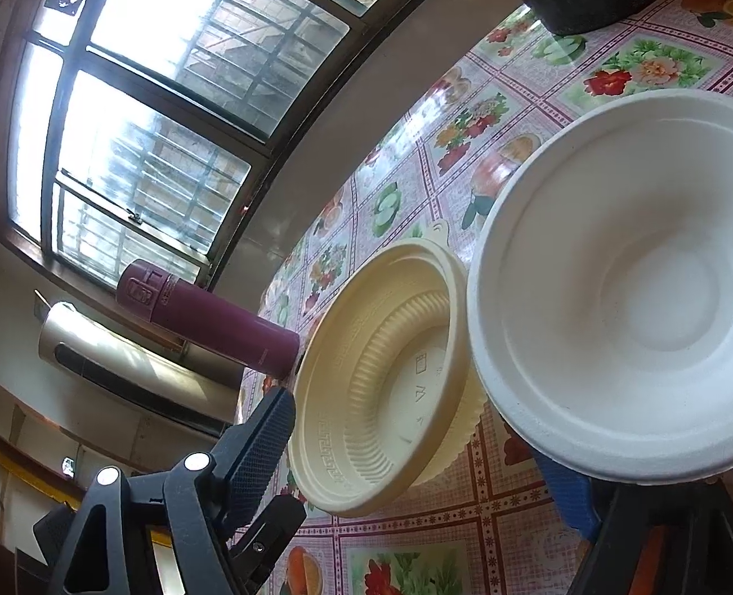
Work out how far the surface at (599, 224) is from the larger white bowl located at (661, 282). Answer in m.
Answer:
0.04 m.
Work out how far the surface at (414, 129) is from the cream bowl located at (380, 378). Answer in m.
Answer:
0.34 m.
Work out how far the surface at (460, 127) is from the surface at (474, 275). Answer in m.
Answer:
0.26 m.
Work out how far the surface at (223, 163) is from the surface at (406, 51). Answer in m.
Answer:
0.87 m.
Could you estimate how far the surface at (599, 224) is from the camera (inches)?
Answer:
5 in.
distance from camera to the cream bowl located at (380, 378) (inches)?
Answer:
9 in.
